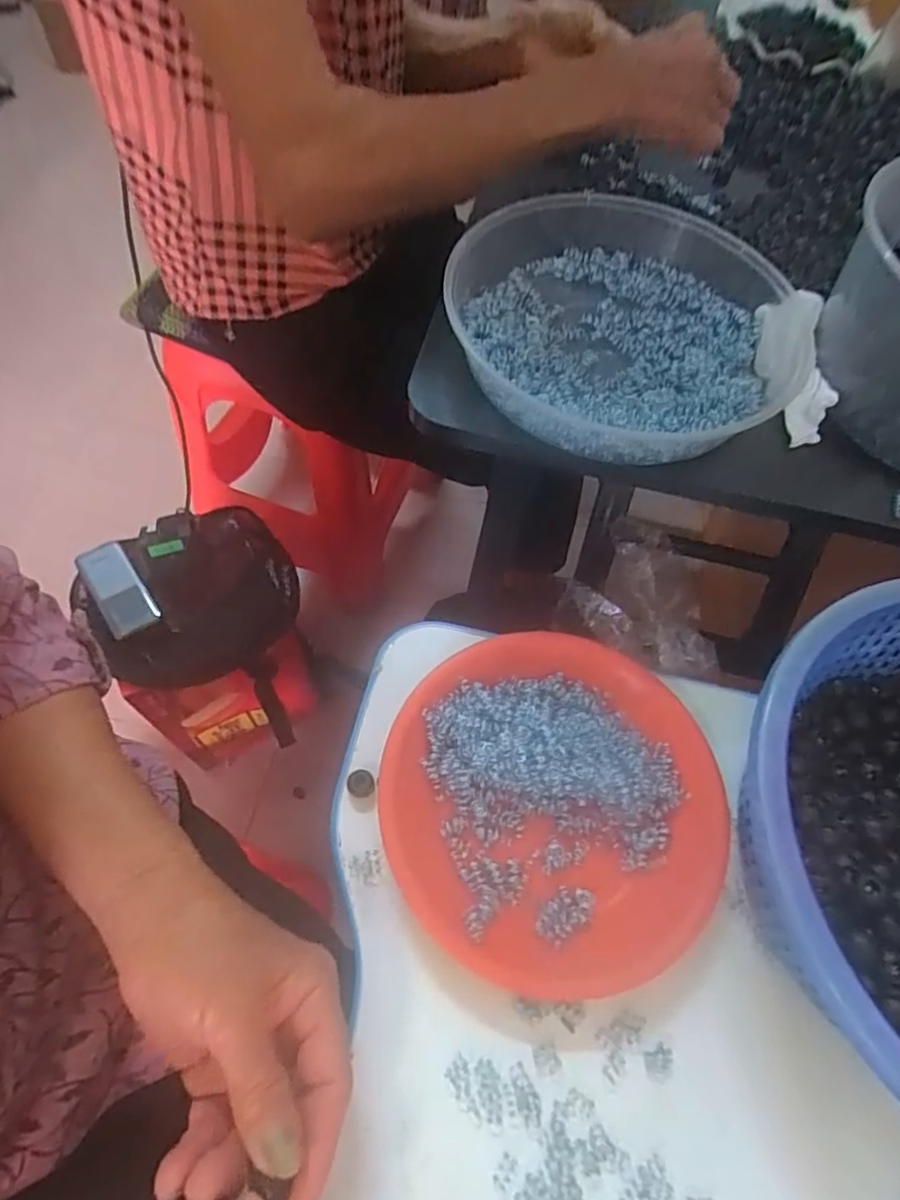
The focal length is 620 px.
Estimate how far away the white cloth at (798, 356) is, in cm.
40.8
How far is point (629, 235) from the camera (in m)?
0.387
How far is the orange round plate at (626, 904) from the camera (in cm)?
36.5
